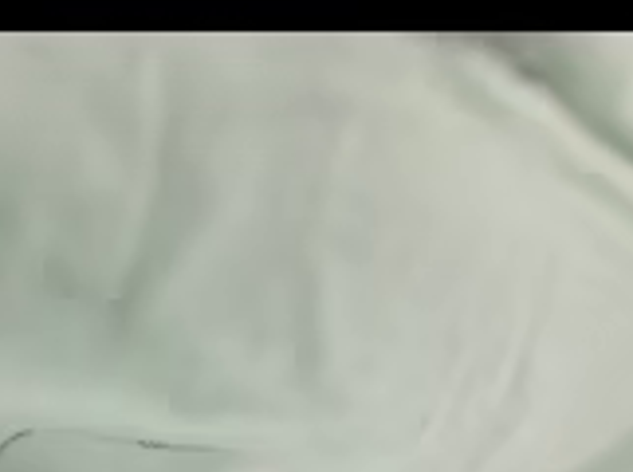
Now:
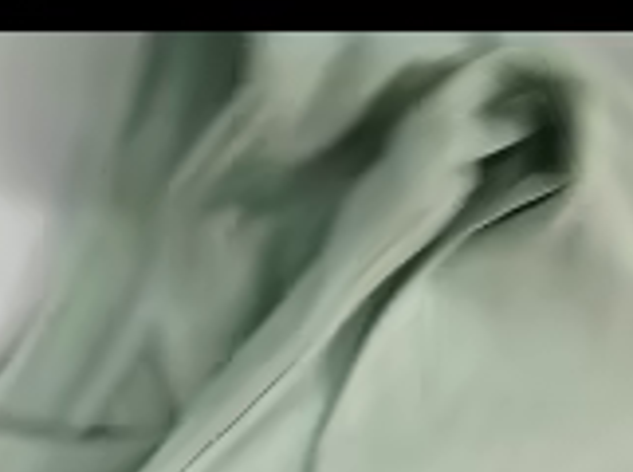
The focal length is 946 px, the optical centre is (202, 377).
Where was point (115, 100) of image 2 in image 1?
out of view
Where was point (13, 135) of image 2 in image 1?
out of view
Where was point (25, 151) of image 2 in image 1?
out of view
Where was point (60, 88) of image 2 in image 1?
out of view
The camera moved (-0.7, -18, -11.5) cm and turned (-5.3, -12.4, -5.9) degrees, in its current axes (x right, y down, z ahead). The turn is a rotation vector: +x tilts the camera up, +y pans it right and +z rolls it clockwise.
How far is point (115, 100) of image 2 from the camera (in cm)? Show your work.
Same point in image 1: out of view, so can't triangulate
Depth by eye ≈ 20.4 cm
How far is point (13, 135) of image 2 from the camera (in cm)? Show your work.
Same point in image 1: out of view, so can't triangulate
Depth by eye ≈ 19.9 cm
